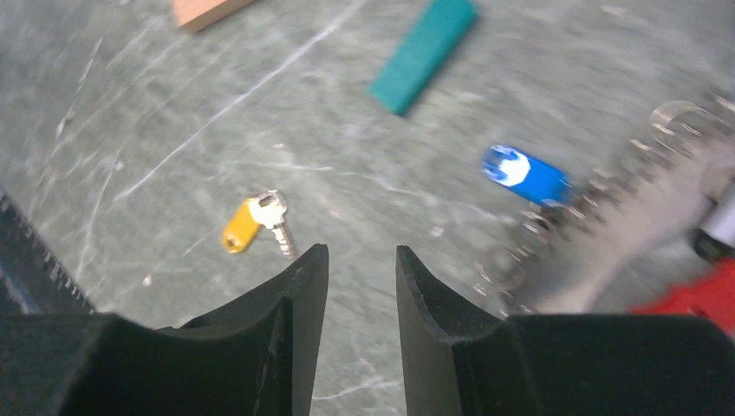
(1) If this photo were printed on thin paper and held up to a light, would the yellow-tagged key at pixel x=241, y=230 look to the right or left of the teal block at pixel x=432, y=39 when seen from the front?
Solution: left
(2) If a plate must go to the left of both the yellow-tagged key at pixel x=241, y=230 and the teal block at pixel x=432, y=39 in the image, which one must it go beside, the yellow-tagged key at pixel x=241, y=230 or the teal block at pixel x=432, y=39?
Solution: the yellow-tagged key
